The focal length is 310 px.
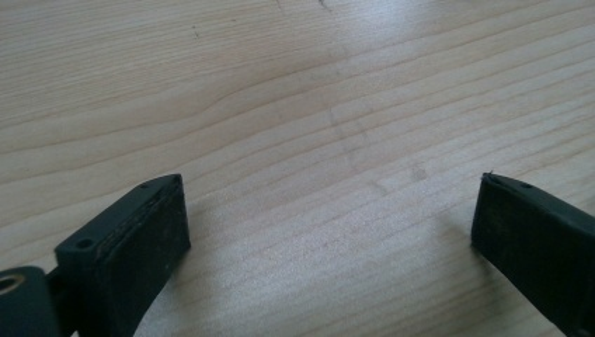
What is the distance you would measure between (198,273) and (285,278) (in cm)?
2.7

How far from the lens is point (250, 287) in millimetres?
92

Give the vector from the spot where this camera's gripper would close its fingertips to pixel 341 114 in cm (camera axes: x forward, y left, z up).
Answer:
(0.6, -0.8, 2.9)

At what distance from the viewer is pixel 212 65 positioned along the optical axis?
13.2cm

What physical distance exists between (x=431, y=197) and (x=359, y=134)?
3.4cm

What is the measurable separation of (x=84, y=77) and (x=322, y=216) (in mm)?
116

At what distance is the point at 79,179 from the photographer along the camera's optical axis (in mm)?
108

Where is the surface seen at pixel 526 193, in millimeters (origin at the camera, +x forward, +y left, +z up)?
(71, -54, -6)

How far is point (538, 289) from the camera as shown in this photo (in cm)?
6.7

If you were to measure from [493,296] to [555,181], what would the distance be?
0.163ft

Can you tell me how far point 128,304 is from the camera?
0.061 m

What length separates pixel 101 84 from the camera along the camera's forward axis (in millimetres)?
127

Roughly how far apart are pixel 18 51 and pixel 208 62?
8.6cm

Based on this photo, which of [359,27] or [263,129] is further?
[359,27]

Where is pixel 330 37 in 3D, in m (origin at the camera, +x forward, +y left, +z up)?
(0.139, -0.015, 0.060)

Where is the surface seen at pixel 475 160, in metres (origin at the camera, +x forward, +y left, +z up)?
(0.110, -0.065, 0.003)

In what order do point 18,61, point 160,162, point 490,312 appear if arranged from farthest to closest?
point 18,61
point 160,162
point 490,312

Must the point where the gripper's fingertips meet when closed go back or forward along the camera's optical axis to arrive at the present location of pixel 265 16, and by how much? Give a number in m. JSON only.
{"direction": "forward", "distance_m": 0.032}

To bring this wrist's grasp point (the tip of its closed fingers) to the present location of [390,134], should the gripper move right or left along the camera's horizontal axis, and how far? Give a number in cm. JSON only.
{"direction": "right", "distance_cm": 2.6}

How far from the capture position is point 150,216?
0.225ft

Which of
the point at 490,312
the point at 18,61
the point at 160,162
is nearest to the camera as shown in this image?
the point at 490,312

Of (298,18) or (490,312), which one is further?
(298,18)

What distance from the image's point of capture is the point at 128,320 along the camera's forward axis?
6.1 cm

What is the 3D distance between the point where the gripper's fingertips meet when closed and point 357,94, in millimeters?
42

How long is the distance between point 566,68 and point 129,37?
195 mm

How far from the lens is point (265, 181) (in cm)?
10.7

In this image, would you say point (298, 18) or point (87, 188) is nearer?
point (87, 188)
